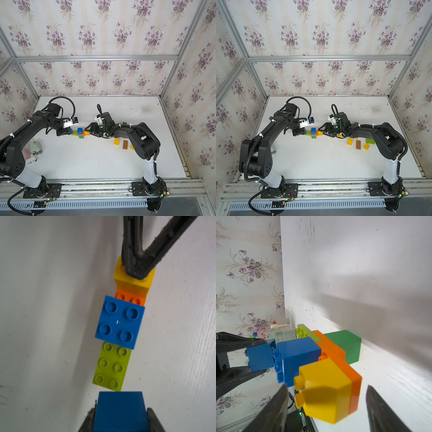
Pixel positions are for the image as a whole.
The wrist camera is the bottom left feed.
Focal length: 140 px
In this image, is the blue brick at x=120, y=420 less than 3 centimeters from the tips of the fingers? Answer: yep
